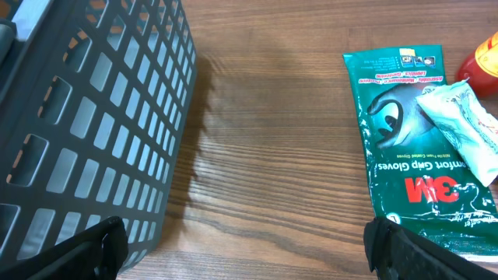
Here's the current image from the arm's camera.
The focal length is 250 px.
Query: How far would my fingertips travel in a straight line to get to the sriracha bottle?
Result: 0.390 m
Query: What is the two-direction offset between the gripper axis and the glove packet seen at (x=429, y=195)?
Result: 0.217 m to the right, 0.120 m down
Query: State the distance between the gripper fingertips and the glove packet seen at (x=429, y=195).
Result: 0.301 m
